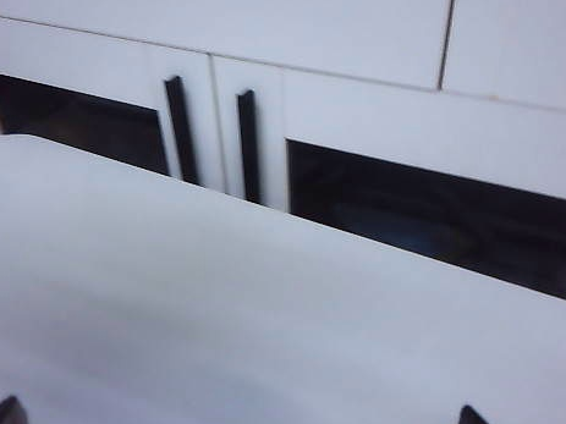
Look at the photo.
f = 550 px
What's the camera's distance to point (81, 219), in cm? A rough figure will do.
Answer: That's 49 cm.
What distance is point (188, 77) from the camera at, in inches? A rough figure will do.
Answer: About 20 in from the camera.
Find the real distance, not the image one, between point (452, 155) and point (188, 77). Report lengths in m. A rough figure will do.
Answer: Best guess: 0.25 m.
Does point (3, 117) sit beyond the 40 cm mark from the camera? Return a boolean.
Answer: True
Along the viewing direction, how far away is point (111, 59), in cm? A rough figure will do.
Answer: Close to 54 cm.
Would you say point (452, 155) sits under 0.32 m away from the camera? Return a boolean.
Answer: False
